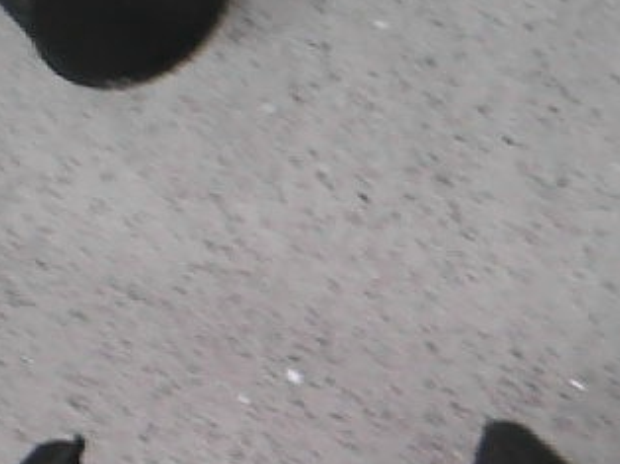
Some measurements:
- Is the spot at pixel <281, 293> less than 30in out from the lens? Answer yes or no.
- yes
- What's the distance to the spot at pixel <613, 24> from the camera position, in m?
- about 0.324m
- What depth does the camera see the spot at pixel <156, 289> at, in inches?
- about 12.8in
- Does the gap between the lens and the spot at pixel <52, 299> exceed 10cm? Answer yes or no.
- yes
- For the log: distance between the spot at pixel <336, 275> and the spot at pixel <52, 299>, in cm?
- about 10.0cm
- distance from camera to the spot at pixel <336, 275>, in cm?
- about 31.1cm
